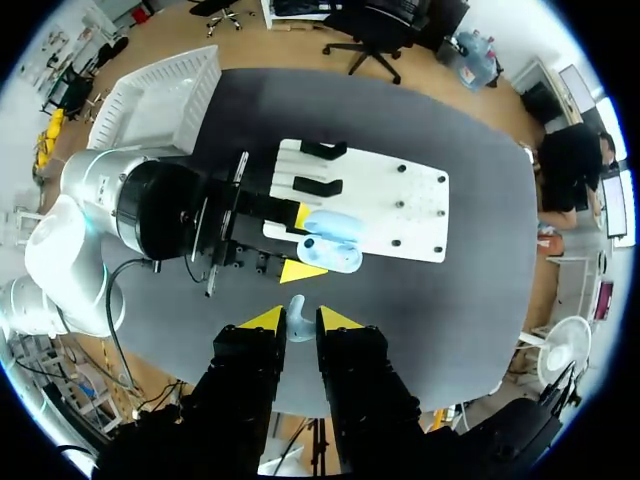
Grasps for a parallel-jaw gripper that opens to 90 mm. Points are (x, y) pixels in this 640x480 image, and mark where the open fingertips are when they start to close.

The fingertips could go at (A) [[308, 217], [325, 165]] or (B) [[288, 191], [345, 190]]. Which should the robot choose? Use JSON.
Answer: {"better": "B", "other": "blocked"}

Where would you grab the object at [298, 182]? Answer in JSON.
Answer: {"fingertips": [[314, 203], [318, 176]]}

